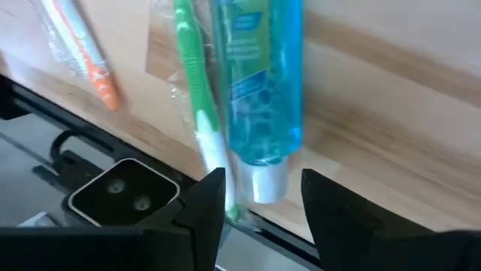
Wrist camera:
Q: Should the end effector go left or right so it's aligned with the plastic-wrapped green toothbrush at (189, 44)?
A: Left
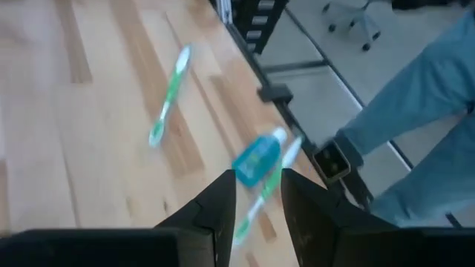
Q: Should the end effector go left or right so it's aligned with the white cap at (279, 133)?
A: Right
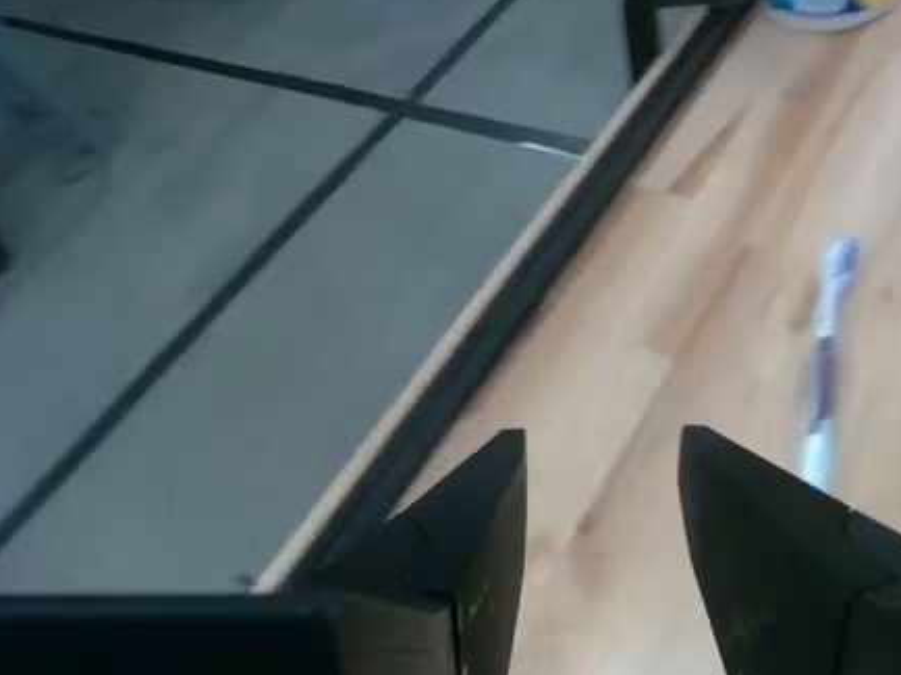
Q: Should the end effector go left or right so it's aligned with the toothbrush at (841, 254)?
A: Right
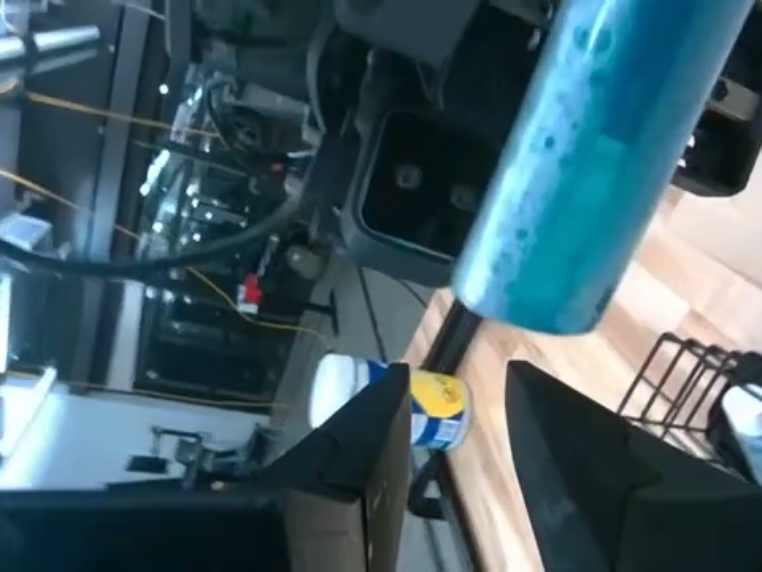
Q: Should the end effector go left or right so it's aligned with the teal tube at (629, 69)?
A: Right
